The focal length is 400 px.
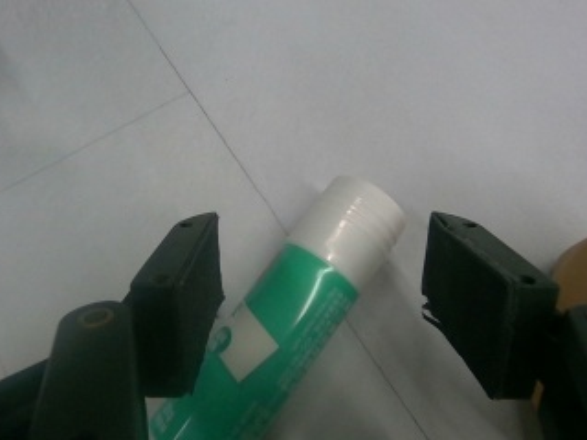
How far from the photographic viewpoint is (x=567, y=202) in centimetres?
13.2

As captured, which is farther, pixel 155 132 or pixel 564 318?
pixel 155 132

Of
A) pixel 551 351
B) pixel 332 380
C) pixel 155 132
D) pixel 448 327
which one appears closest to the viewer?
pixel 551 351

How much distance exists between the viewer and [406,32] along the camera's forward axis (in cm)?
15.4

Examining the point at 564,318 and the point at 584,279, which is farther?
the point at 584,279

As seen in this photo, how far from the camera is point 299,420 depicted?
0.111m

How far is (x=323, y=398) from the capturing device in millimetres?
112

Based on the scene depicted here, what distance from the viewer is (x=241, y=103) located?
143 millimetres

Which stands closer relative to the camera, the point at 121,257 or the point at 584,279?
the point at 584,279

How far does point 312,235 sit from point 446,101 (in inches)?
3.15

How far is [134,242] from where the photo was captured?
12.7 centimetres

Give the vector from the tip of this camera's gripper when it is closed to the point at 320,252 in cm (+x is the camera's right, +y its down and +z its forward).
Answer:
(0.0, 0.2, -1.2)

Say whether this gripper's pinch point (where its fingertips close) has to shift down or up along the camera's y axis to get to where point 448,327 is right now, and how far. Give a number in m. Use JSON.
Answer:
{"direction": "down", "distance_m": 0.017}

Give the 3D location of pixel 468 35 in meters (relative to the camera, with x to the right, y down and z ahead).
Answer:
(0.067, -0.071, 0.153)

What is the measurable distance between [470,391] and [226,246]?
8.3 centimetres

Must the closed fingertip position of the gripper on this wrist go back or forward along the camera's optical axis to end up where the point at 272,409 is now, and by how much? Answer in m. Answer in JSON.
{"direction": "back", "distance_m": 0.019}

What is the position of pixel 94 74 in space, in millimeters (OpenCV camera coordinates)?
(-73, -54, 145)

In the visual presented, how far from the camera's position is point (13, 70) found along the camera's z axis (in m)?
0.144

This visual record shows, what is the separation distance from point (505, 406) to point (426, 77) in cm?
11.1

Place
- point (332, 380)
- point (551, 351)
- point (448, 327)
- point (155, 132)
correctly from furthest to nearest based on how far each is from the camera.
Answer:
point (155, 132) → point (332, 380) → point (448, 327) → point (551, 351)

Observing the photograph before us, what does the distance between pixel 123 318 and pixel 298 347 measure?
0.044 meters

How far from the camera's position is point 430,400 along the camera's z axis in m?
0.113

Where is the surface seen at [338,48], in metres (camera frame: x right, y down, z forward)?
(0.017, -0.065, 0.151)

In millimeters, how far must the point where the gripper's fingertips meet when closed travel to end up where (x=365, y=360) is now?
37

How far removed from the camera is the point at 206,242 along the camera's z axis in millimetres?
87

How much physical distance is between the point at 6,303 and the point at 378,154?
0.128 m

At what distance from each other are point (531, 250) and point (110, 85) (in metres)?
0.154
